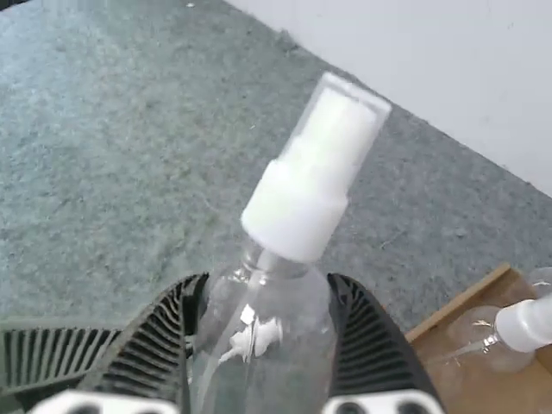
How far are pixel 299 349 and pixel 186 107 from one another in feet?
1.197

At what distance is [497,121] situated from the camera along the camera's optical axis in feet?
1.364

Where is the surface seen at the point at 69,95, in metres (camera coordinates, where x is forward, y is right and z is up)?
(0.429, -0.222, 0.119)

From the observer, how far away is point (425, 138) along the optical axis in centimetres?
44.4

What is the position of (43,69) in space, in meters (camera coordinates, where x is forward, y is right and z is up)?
(0.450, -0.262, 0.155)

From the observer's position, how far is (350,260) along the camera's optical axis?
0.346 meters

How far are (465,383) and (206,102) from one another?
36.2cm

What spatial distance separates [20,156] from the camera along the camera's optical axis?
0.379m

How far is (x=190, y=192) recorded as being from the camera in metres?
0.372

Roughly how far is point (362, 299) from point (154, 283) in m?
0.245

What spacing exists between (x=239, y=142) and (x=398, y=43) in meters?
0.216

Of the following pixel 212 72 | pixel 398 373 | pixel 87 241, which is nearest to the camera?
pixel 398 373

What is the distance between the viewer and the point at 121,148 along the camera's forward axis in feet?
1.288

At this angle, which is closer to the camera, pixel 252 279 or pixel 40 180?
pixel 252 279

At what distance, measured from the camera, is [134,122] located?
1.355 ft

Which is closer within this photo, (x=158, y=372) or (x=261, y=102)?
(x=158, y=372)

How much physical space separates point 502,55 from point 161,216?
362mm

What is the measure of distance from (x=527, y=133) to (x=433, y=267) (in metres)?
0.182

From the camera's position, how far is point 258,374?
0.114 meters

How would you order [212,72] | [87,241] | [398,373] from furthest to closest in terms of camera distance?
[212,72], [87,241], [398,373]

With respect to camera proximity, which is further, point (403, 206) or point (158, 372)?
point (403, 206)

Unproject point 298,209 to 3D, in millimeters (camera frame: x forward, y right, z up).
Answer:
(98, 7, -1)

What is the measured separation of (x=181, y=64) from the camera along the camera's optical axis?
0.470 m
